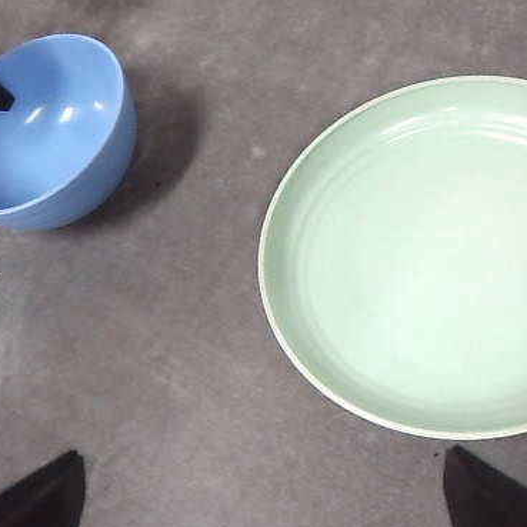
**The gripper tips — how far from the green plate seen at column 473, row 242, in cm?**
approx. 25.3 centimeters

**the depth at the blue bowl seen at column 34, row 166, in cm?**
approx. 43.7 centimeters

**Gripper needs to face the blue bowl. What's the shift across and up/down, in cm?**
left: 15.5 centimeters; up: 0.8 centimeters

